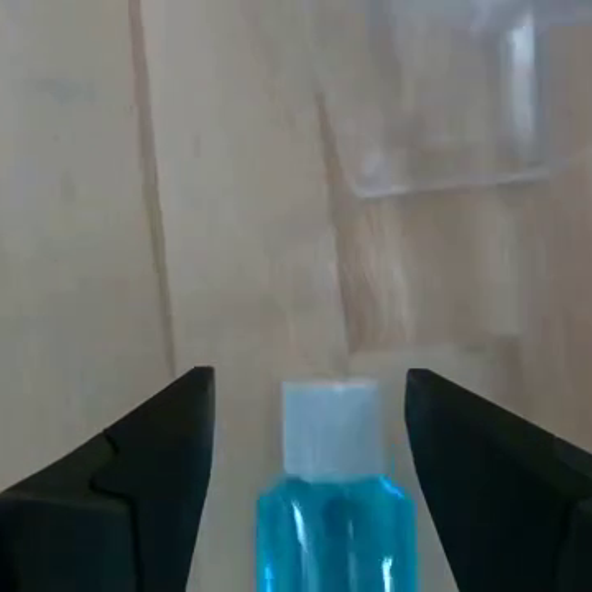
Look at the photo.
1. I'm about to grab the white cap. How wide is it, in cm?
2.1cm
2. How far away does the white cap sit from the point where this was shot, in cm?
11.2cm
